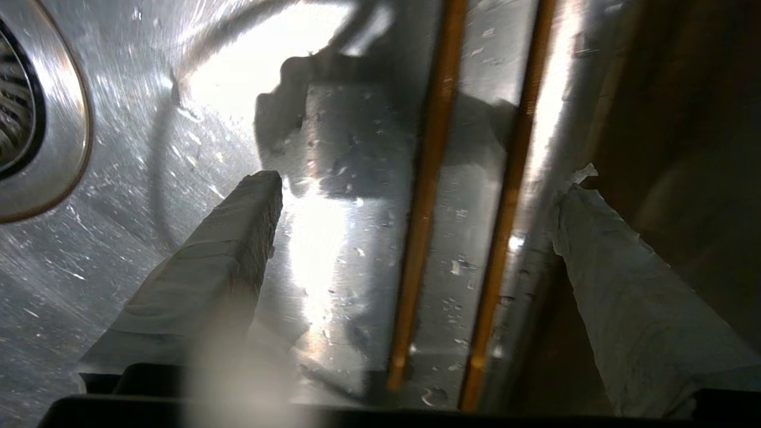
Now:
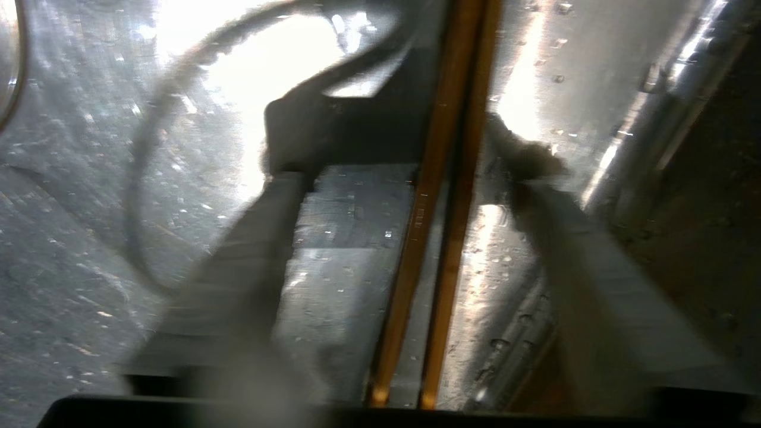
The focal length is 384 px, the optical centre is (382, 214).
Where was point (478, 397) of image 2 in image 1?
[495, 354]
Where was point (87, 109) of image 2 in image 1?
[136, 152]
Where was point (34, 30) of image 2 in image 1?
[94, 101]
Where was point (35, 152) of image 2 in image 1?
[105, 191]
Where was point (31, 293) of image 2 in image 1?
[114, 305]
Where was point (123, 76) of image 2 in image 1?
[159, 122]
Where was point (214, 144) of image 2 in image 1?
[233, 163]
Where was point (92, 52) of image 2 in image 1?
[135, 108]
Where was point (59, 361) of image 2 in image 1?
hidden
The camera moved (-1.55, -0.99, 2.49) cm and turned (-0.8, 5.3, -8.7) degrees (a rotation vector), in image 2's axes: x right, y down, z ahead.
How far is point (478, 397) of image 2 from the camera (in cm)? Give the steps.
Same point in image 1: (495, 354)
Lens distortion: small
With the camera's turn undone = (495, 354) rotated by (0.8, -5.3, 8.7) degrees = (436, 358)
Disparity in x = 436 - 478 = -42 px
Pixels from centre = 436 - 382 = 54 px
Depth = (focal length * move right - pixels from centre * move ahead) / disparity = (384 * (-1.55) - 54 * 2.49) / (-42) = (-595.2 - 134.46) / (-42) = -729.66 / (-42) = 17.4 cm
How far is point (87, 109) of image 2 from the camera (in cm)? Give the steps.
Same point in image 1: (136, 152)
Lens distortion: small
With the camera's turn undone = (136, 152) rotated by (0.8, -5.3, 8.7) degrees = (96, 100)
Disparity in x = 96 - 87 = 9 px, too small to triangulate
Estimated depth ~ 11.1 cm
